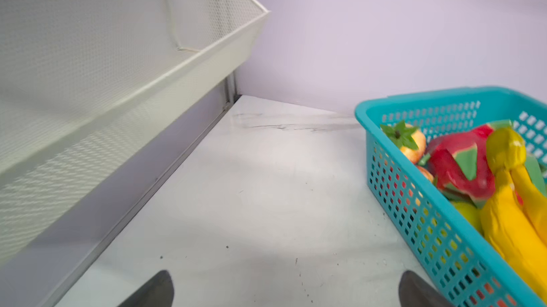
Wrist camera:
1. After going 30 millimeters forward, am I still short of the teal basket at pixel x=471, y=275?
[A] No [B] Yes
B
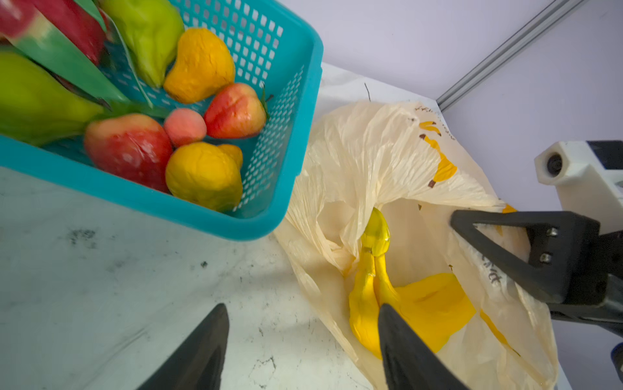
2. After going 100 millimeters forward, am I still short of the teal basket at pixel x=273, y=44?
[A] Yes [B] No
A
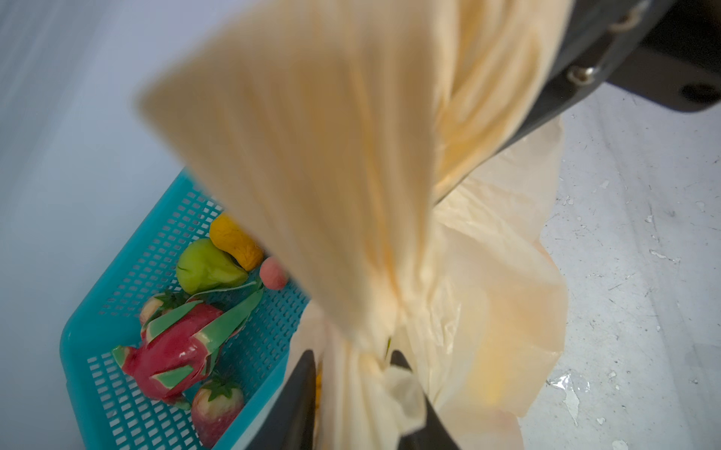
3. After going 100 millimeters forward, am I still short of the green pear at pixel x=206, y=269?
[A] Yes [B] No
A
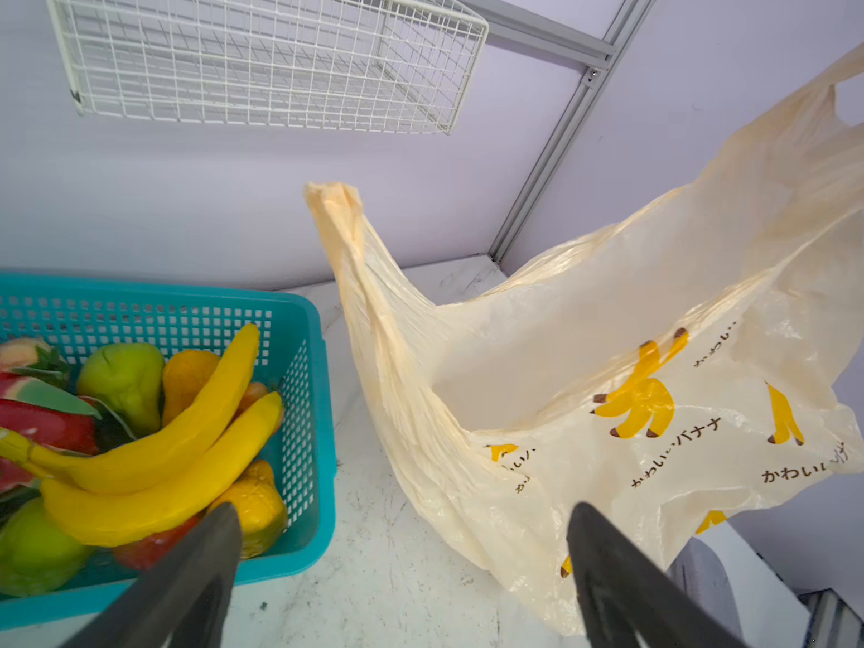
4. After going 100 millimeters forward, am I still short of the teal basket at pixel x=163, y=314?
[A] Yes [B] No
A
